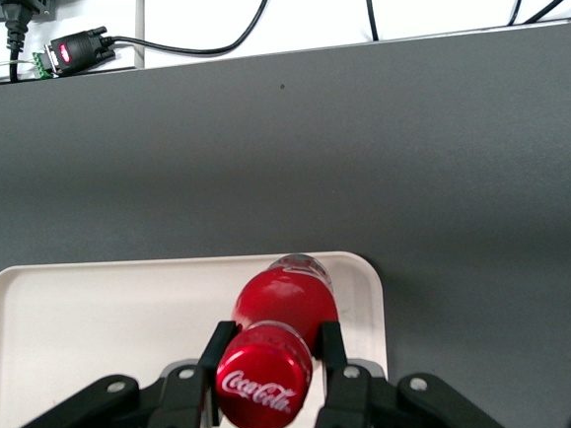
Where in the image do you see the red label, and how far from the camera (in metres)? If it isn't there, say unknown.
(285, 297), 0.16 m

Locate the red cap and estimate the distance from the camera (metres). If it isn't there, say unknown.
(263, 390), 0.11 m

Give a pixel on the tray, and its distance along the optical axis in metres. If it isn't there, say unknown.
(96, 312), 0.37 m

